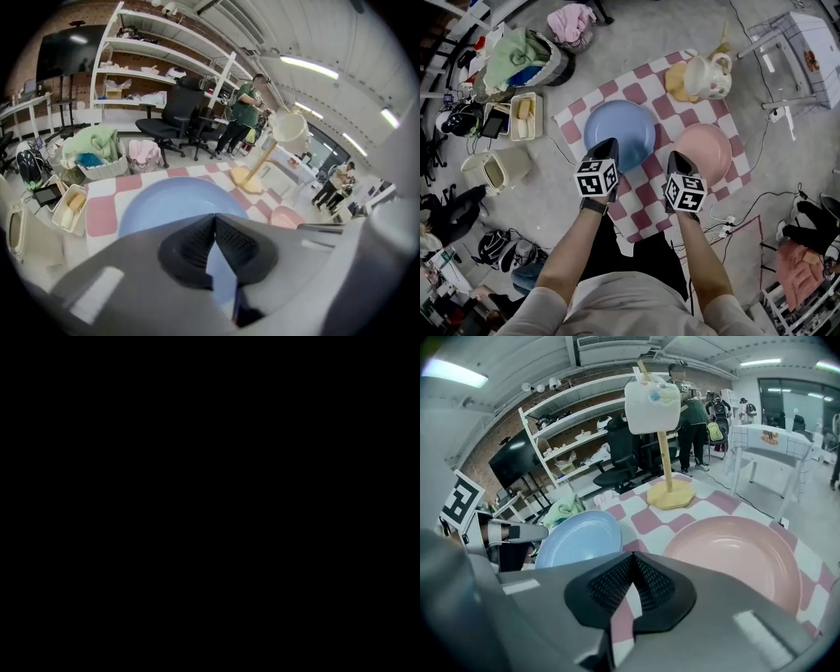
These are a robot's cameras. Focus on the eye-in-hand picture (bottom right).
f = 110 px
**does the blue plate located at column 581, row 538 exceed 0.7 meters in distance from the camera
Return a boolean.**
false

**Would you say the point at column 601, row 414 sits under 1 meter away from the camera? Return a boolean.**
false

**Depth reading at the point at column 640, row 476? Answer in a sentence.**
The point at column 640, row 476 is at a depth of 2.03 meters.

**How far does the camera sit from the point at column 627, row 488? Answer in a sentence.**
Relative to the camera, the point at column 627, row 488 sits at a depth of 1.57 meters.

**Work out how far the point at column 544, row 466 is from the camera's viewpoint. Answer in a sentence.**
The point at column 544, row 466 has a depth from the camera of 1.44 meters.

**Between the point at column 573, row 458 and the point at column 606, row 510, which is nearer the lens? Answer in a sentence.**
In the comparison between the point at column 606, row 510 and the point at column 573, row 458, the closer to the camera is the point at column 606, row 510.

